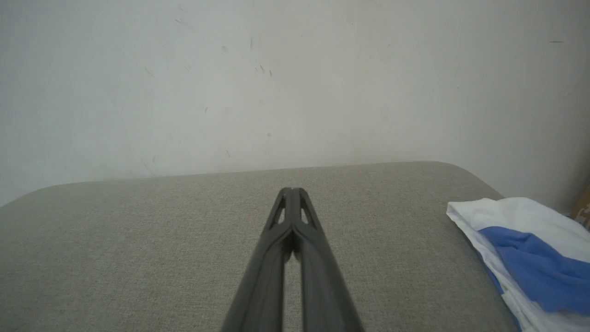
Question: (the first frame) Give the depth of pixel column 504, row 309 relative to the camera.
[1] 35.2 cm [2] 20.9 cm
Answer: 2

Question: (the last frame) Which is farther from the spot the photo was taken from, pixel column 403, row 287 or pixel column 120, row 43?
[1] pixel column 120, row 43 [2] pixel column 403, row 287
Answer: 1

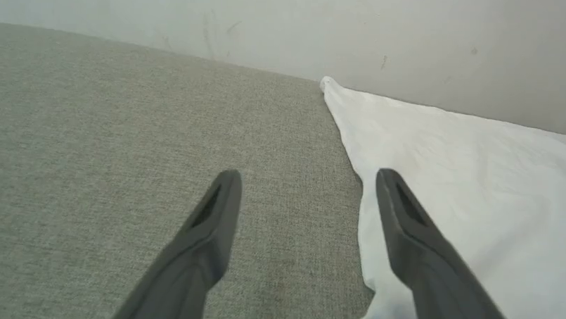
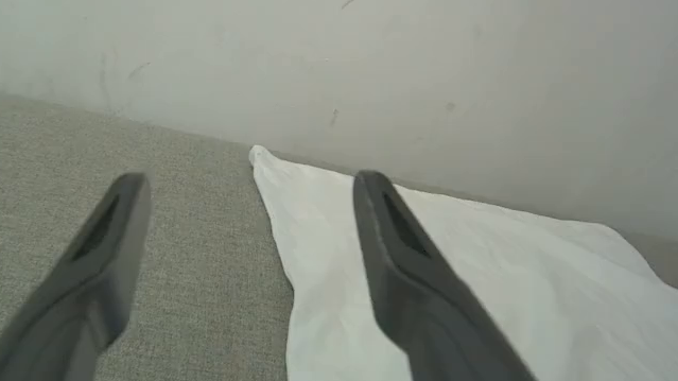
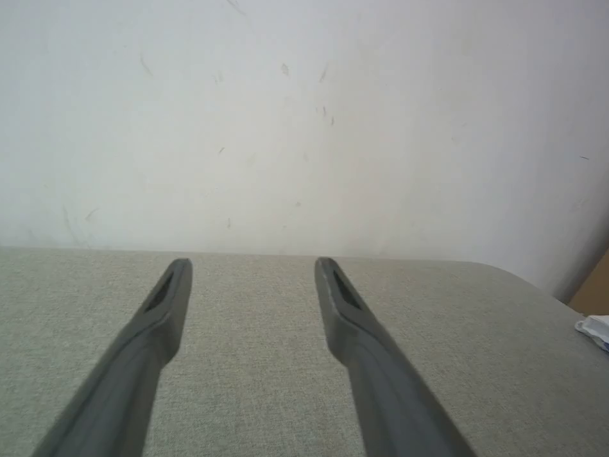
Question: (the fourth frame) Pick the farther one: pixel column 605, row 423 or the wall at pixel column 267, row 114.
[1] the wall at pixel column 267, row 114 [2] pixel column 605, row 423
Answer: 1

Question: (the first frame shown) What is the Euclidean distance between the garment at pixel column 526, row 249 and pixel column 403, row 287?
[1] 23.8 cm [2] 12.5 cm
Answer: 2

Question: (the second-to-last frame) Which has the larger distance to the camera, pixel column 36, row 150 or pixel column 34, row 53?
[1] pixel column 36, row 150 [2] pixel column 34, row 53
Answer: 2

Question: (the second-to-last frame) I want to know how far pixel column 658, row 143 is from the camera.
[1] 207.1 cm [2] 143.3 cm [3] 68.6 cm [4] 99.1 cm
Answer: 3

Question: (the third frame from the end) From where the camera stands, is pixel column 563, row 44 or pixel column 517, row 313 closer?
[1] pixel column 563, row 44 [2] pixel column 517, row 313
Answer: 2

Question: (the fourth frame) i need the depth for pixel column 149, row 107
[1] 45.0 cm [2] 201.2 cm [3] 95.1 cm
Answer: 1

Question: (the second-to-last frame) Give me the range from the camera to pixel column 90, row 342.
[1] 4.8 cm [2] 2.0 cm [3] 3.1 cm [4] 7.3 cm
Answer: 4

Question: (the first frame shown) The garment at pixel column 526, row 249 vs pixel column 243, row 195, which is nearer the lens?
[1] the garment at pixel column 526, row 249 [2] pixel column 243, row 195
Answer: 1

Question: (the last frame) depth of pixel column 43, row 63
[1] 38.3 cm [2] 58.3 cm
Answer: 1

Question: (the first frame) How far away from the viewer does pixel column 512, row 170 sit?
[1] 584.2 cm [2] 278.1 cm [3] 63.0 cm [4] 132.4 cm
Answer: 3

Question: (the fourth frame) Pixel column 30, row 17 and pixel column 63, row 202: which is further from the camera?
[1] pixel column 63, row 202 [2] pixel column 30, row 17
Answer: 1

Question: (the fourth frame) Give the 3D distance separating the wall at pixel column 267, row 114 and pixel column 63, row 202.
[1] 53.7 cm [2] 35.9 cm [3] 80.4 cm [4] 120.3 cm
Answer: 2

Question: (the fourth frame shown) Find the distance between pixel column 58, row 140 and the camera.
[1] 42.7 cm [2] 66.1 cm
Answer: 1

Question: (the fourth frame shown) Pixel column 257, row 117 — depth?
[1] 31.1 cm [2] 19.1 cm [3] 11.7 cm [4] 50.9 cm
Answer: 4

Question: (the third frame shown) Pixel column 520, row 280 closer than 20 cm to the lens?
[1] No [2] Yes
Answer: 1

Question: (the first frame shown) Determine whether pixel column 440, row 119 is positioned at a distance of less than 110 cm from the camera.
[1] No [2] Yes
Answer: 2

